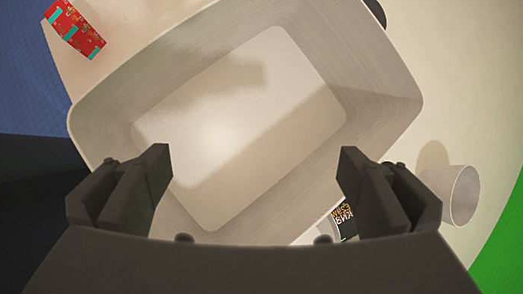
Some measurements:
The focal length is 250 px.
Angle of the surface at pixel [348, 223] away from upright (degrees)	86°
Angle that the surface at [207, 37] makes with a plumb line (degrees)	0°
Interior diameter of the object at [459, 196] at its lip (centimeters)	9 cm
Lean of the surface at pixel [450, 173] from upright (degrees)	5°
